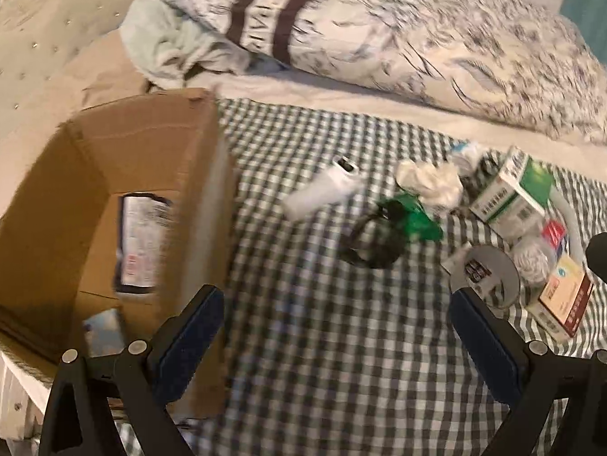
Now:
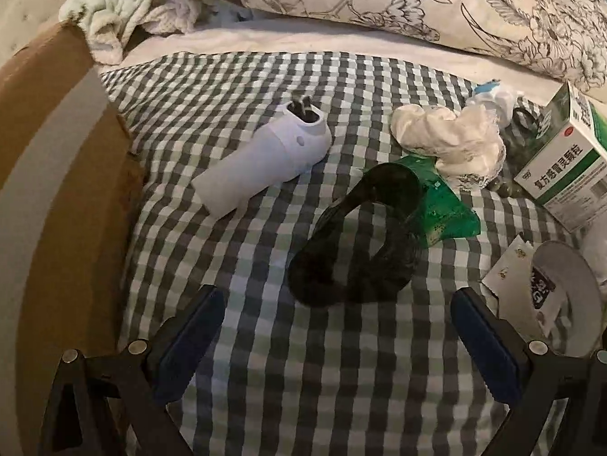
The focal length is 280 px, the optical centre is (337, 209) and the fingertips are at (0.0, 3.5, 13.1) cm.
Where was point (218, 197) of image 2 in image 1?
[297, 210]
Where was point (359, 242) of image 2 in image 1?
[373, 238]
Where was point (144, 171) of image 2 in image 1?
[235, 188]
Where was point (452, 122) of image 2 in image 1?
[430, 174]
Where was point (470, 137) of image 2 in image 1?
[439, 184]
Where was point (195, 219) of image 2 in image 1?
[278, 222]
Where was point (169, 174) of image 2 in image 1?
[255, 193]
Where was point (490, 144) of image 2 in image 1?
[453, 188]
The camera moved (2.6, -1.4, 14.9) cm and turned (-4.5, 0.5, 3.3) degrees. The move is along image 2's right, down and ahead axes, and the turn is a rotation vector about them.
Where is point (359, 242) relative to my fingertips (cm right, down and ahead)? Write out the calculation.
Same point in image 1: (373, 238)
Lens distortion: small
Without the rotation = (373, 238) rotated by (4.5, -0.5, -3.3) degrees = (371, 214)
Parallax in y = 214 - 242 = -28 px
Pixels from centre = 214 - 209 = 5 px
Depth = (focal length * move down - pixels from centre * move ahead) / parallax = (280 * (-1.4) - 5 * 14.9) / (-28) = (-392 - 74.5) / (-28) = -466.5 / (-28) = 16.7 cm
Right of the camera = (x - centre x) * depth / focal length = (359 - 337) * 16.7 / 280 = 1.3 cm
Down from the camera = (y - centre y) * depth / focal length = (242 - 209) * 16.7 / 280 = 2.0 cm
Offset = (right, down, depth) - fingertips = (1.3, 2.0, 16.7) - (0.0, 3.5, 13.1) = (1.3, -1.5, 3.6) cm
Between the fingers? no
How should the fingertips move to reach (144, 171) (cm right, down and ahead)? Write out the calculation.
Same point in image 1: (235, 188)
Lens distortion: too large to triangulate
Depth ~ 19.8 cm
Right of the camera ~ -16.7 cm
Down from the camera ~ -3.3 cm
Offset = (right, down, depth) - fingertips = (-16.7, -3.3, 19.8) - (0.0, 3.5, 13.1) = (-16.7, -6.8, 6.7) cm
Between the fingers? no
